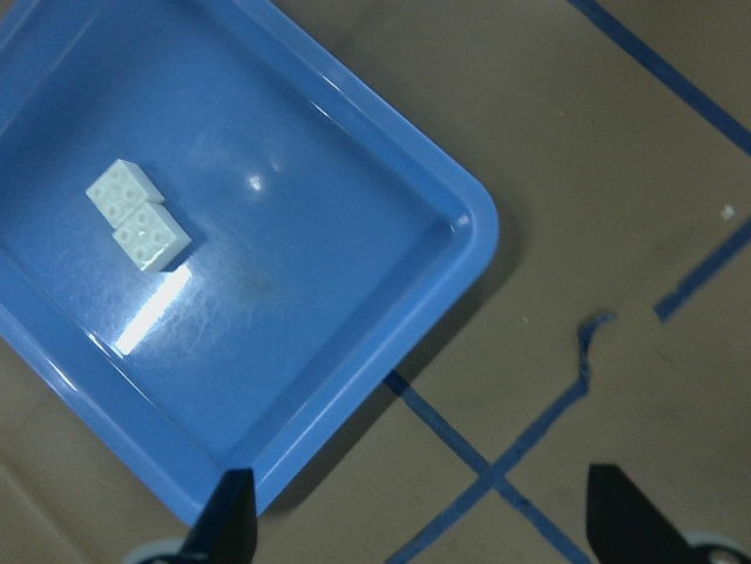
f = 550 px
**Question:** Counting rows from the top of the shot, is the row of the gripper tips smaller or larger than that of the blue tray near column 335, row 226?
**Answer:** larger

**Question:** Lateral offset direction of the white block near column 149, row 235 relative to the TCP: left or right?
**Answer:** left

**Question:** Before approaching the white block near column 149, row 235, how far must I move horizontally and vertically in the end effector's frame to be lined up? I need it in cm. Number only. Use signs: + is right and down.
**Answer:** [-15.4, -6.6]

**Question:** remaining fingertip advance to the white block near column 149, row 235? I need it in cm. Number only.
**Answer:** 18.6

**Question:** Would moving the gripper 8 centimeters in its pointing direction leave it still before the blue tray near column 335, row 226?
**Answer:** yes

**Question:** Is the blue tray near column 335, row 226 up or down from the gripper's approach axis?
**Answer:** up

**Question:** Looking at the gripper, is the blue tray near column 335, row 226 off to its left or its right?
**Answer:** left

